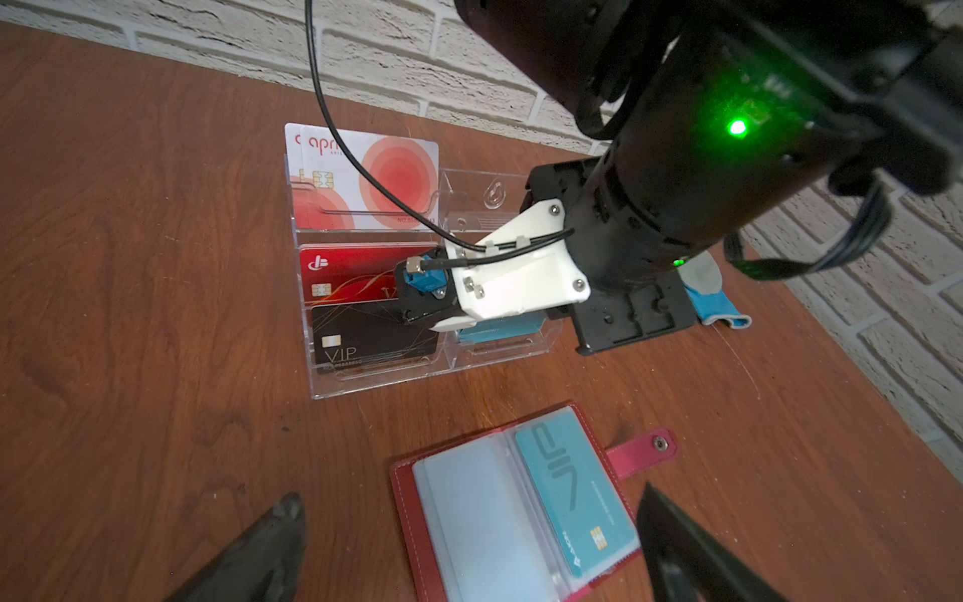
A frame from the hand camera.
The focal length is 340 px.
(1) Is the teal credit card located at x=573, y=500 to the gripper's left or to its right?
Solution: right
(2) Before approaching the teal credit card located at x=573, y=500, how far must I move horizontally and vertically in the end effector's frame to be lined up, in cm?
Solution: 7.0 centimeters to the right / 12.0 centimeters down
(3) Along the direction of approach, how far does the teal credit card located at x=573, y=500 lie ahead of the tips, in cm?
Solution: 8.8 centimeters
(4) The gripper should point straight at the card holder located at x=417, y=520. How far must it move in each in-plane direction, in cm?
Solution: 3.1 centimeters to the left / 10.1 centimeters down
